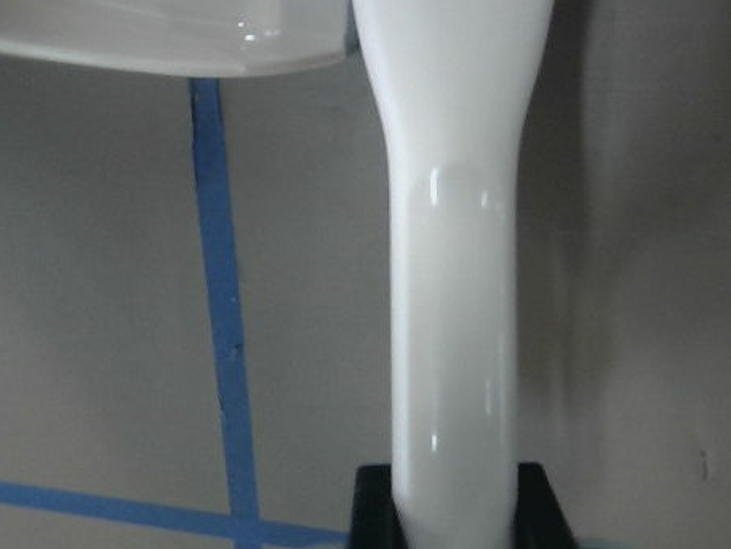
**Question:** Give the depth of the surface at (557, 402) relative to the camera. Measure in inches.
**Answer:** 8.2 in

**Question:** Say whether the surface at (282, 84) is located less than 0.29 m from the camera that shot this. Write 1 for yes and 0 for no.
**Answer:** 1

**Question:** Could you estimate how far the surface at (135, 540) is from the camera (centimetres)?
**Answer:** 27.2 cm

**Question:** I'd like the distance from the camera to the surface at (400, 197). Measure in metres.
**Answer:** 0.131 m

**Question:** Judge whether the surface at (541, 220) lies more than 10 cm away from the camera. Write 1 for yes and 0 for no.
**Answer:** 1

